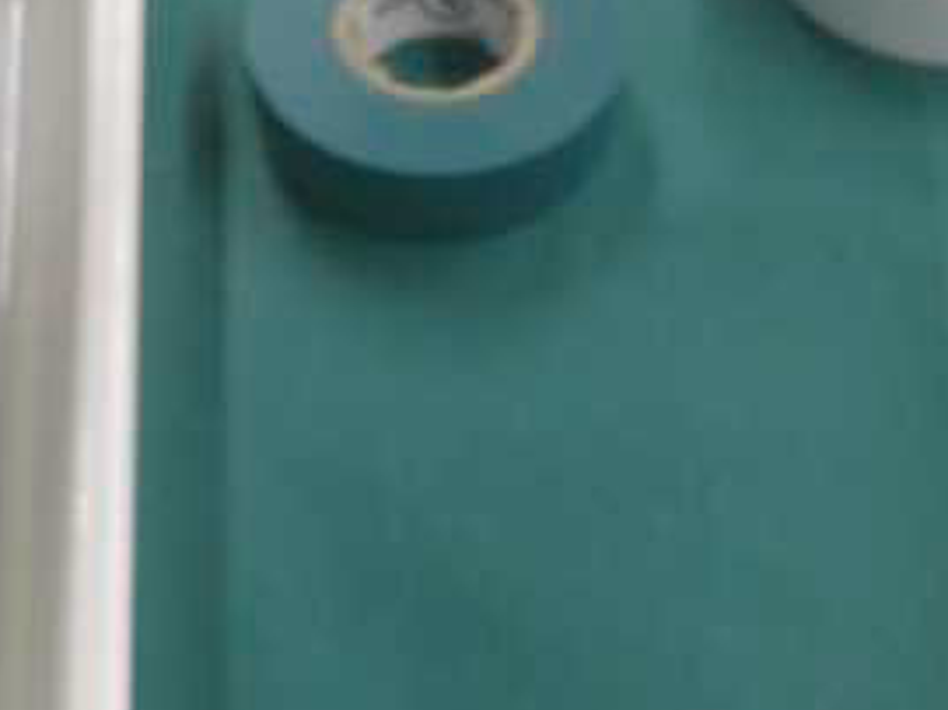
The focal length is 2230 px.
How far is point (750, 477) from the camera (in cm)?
38.0
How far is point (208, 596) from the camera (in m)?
0.373
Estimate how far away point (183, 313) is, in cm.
40.2
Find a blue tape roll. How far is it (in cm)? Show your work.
Position in the image: (439, 71)
Endpoints: (250, 69), (624, 69)
Size in the image = 624 - 250 = 374 px
Actual size ≈ 6.8 cm
Depth = focal length · actual size / size in the image = 2230 · 6.8 / 374 = 40.5 cm
